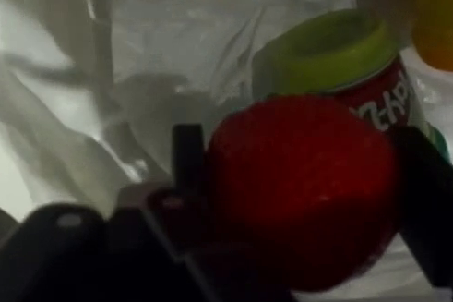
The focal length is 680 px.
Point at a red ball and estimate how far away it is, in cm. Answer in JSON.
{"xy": [301, 161], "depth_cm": 14.1}
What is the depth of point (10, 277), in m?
0.103
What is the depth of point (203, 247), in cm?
10.4
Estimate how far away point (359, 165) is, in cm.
14.2
